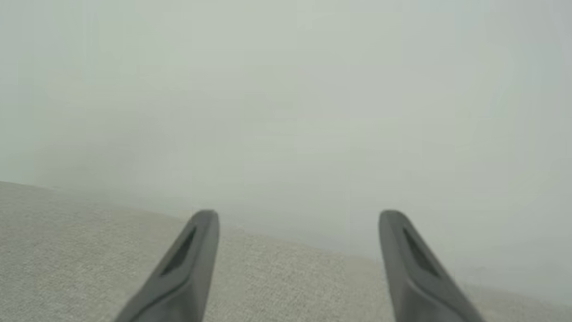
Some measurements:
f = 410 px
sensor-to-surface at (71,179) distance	75.8 cm
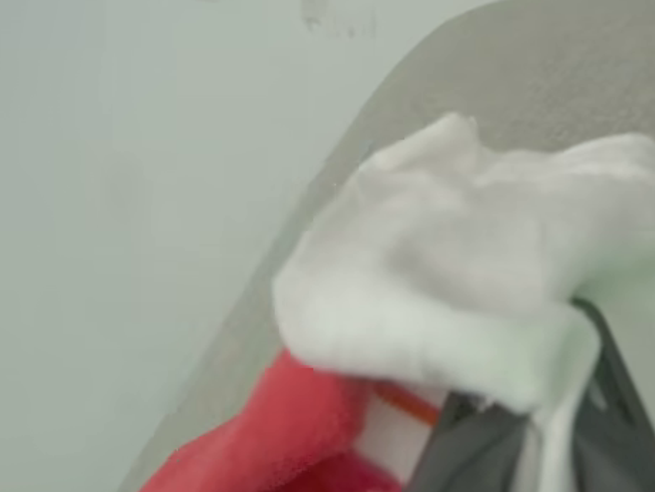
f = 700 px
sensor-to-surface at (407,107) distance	40.3 cm
